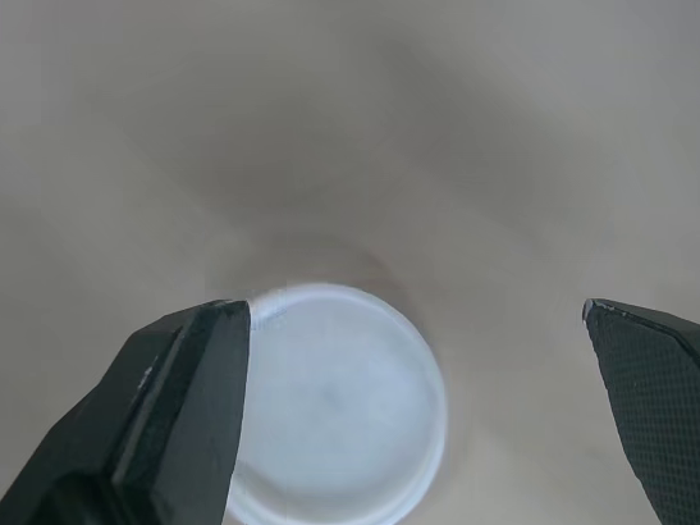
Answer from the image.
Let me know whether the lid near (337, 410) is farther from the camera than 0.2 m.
No.
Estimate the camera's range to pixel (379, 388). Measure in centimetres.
Approximately 13.9 cm.
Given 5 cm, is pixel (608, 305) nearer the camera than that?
No.
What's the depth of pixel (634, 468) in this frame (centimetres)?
Approximately 8.1 cm.
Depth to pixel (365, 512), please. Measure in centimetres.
Approximately 13.2 cm.
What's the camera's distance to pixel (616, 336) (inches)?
Approximately 3.5 in.
